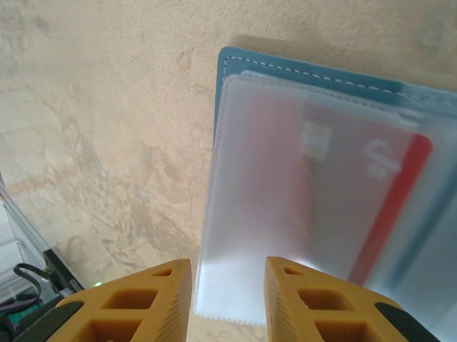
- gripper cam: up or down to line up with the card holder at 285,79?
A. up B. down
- A
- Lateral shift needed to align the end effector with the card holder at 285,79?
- 17 millimeters right
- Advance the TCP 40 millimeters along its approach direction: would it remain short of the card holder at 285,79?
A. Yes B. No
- B
